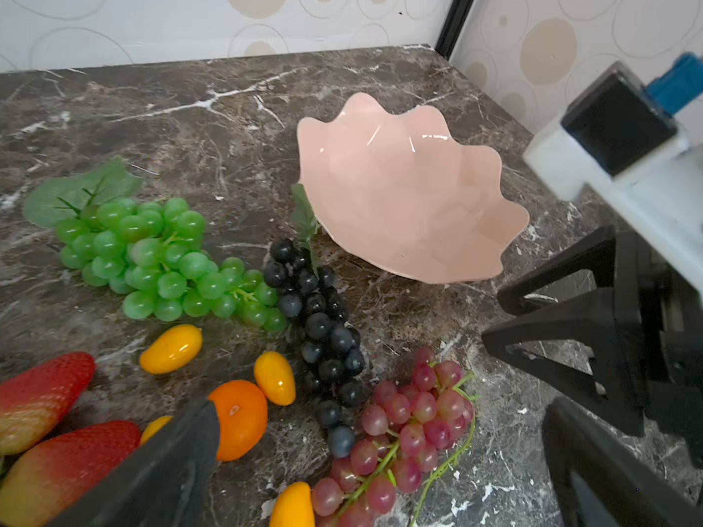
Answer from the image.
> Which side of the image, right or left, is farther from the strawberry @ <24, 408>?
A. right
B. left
A. right
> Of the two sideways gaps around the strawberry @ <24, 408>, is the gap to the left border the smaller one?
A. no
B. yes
B. yes
